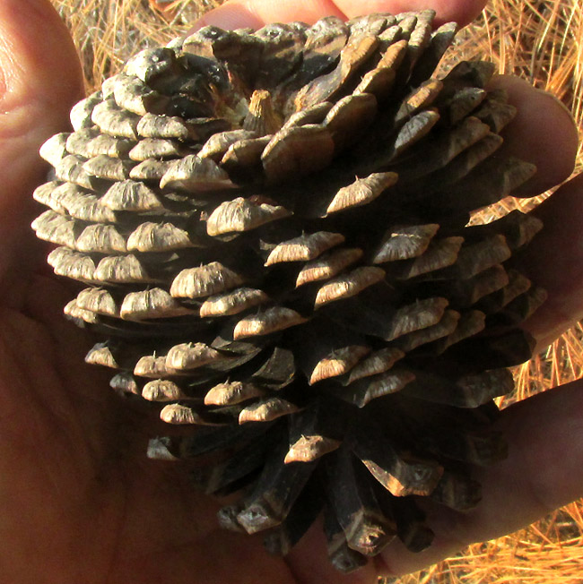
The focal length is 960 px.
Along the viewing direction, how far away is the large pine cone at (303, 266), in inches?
Depth: 5.9 in.
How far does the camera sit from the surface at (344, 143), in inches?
6.0 in.
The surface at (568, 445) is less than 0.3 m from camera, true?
yes
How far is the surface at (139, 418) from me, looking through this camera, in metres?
Close to 0.211 m.
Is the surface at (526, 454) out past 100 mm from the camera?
yes
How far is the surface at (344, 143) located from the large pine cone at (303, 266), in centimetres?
approx 2.1 cm
